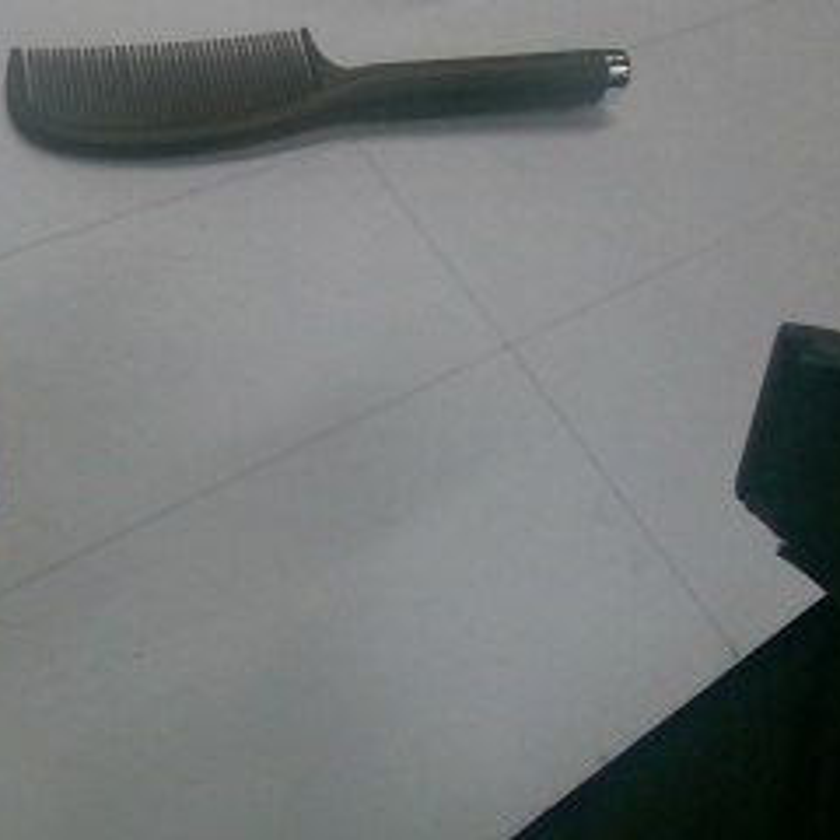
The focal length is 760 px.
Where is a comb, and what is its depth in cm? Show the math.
Pixel: (274, 92)
Opposite edges: (8, 108), (629, 62)
Size in pixels = √((629 − 8)² + (108 − 62)²) = 623 px
True size ≈ 21.5 cm
Depth = focal length × true size / size in pixels = 760 × 21.5 / 623 = 26.2 cm
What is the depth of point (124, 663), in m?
0.174
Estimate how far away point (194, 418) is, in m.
0.205
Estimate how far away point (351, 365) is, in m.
0.220
